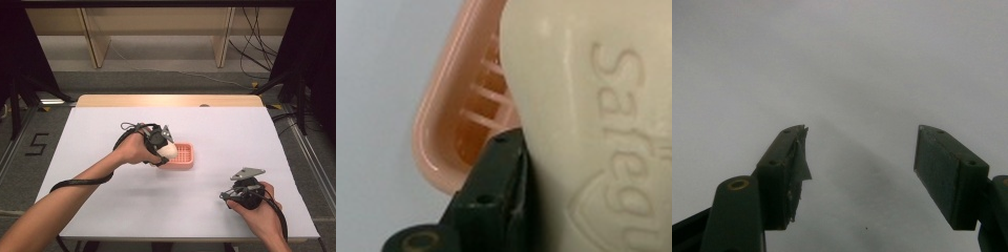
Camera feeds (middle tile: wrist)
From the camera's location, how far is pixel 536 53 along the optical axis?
75 millimetres

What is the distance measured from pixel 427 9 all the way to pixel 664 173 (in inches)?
6.39

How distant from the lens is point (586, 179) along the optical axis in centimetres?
7.5

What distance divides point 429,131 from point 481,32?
0.133ft

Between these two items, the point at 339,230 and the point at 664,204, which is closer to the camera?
the point at 664,204

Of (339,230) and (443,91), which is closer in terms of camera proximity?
(443,91)

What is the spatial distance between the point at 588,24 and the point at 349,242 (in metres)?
0.16

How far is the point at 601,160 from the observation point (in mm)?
74

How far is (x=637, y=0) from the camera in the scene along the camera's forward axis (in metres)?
0.07

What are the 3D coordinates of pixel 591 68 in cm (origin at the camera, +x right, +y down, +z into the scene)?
(1.4, -0.9, 7.2)

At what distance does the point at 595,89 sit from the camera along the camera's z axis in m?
0.07

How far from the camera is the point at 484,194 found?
75 mm

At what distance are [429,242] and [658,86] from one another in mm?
42

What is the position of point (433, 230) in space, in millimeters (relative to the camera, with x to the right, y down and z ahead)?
(-10, 16, 73)

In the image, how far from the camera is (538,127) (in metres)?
0.08

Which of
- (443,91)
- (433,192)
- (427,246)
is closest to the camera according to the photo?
(427,246)

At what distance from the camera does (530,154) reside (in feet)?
0.28

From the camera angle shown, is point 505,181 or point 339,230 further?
point 339,230

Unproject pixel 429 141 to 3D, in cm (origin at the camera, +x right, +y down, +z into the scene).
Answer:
(-2.5, 0.6, 16.4)

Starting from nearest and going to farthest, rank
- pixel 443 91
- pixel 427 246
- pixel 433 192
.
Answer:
1. pixel 427 246
2. pixel 443 91
3. pixel 433 192

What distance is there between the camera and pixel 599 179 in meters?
0.07
